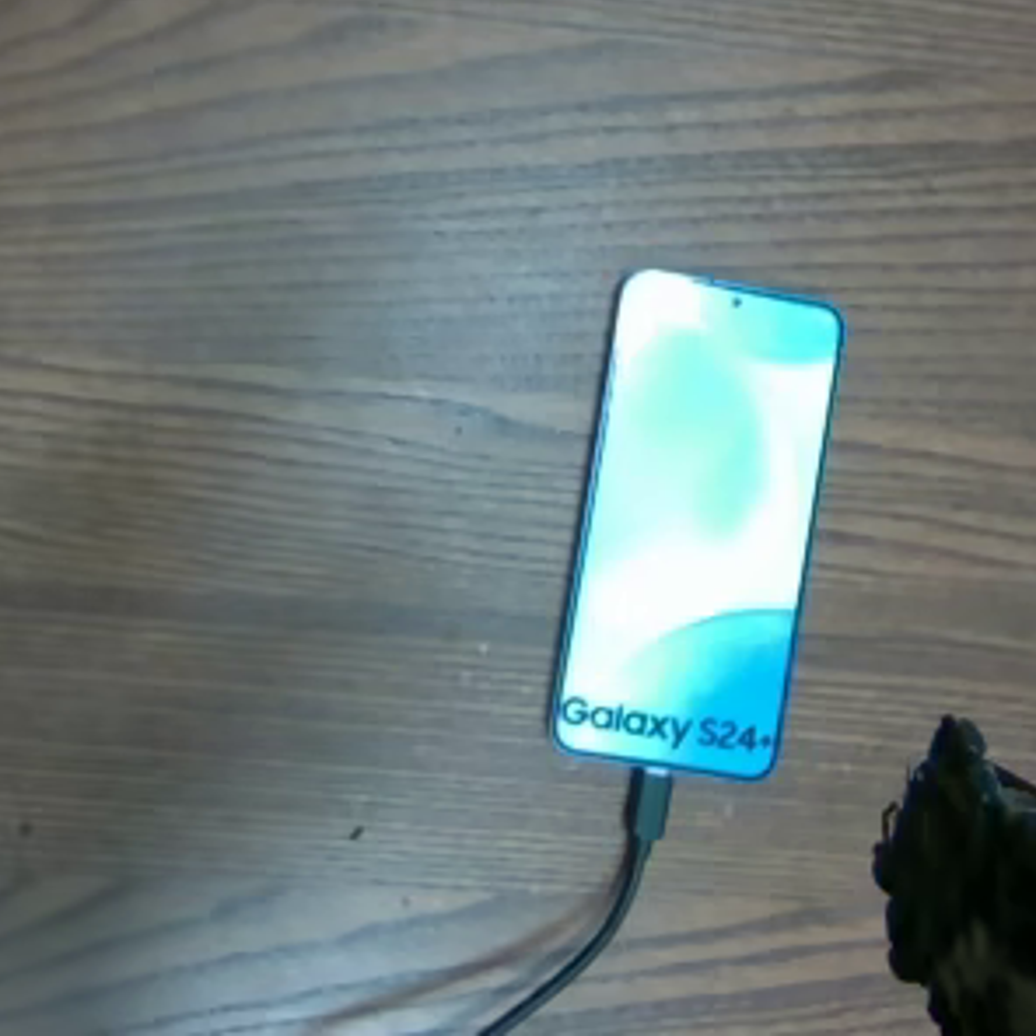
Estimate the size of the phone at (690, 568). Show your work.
Actual span ≈ 15.7 cm
Edge pixels: (659, 765), (737, 285)
Apparent span = √((737 − 659)² + (765 − 285)²) = 486 px
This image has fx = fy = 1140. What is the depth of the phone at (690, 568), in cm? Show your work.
Depth = focal length × actual span / apparent span = 1140 × 15.7 / 486 = 36.8 cm
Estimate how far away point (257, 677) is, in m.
0.365
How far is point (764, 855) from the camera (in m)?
0.375
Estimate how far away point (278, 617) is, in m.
0.365
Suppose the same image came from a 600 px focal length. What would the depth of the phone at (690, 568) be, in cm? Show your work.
Depth = focal length × actual span / apparent span = 600 × 15.7 / 486 = 19.4 cm
